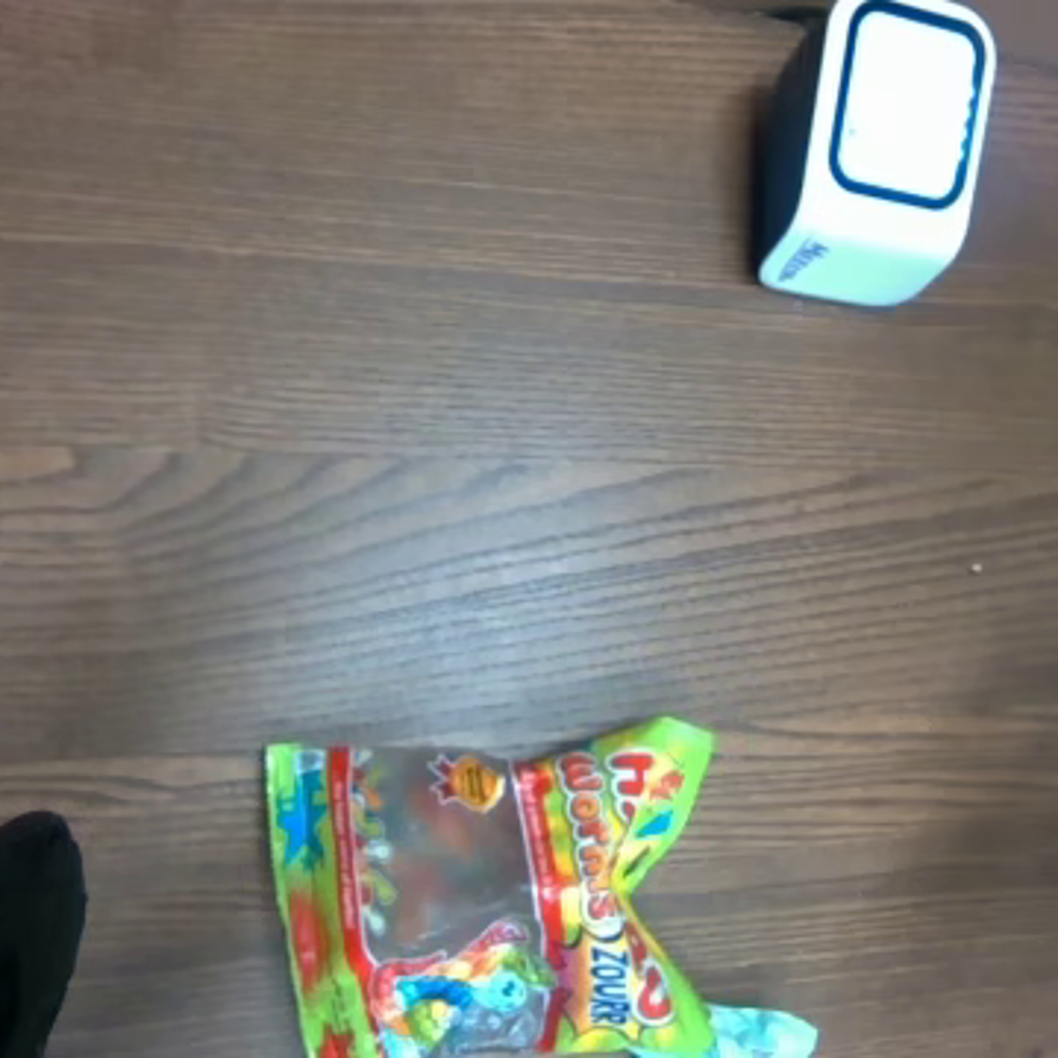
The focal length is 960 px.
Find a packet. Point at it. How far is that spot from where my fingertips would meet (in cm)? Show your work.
Where the fingertips would meet: pixel (564, 869), depth ≈ 9.5 cm
Packet: pixel (465, 862), depth ≈ 35.7 cm
Forward = object depth − fingertip depth = 35.7 − 9.5 = 26.2 cm
Right of the fingertips ≈ -3.9 cm
Down from the fingertips ≈ 9.0 cm
Straight-line distance = √(forward² + right² + down²) = √(26.2² + (-3.9)² + 9.0²) = 28.0 cm
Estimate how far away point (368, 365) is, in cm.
42.2
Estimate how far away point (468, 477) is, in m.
0.426
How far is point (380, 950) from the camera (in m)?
0.348
